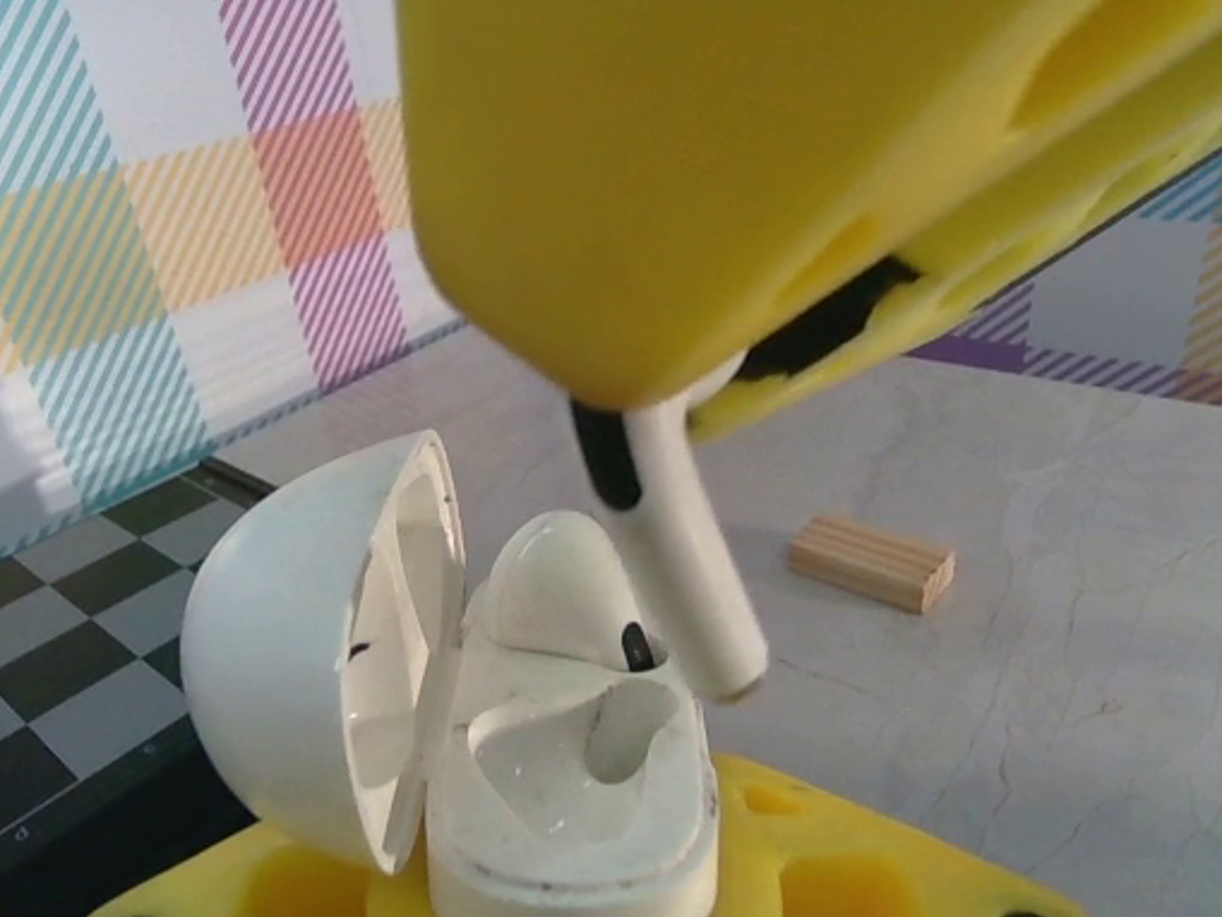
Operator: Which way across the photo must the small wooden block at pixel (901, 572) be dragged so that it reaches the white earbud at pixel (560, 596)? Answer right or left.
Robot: left
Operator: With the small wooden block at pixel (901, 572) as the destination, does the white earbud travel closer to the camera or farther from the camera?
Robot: farther
